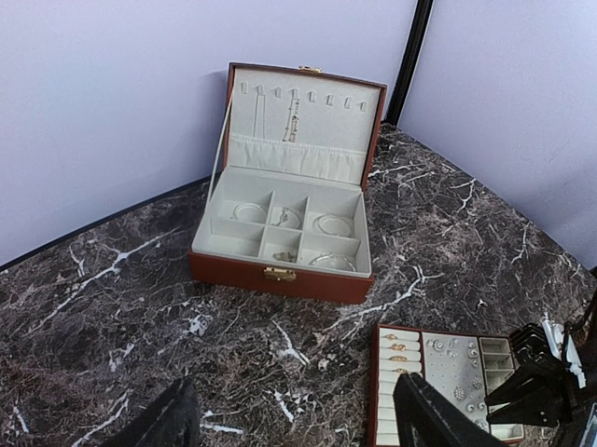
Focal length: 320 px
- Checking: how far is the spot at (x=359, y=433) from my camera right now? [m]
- Roughly 0.294 meters.
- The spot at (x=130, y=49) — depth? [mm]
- Roughly 357 millimeters.
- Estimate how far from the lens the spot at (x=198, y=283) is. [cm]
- Roughly 41.3 centimeters.
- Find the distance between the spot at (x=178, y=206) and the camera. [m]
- Roughly 0.513 meters.
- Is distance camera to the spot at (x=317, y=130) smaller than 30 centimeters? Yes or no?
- No.
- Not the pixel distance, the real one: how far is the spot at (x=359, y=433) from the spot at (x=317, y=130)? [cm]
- Roughly 41.5 centimeters.
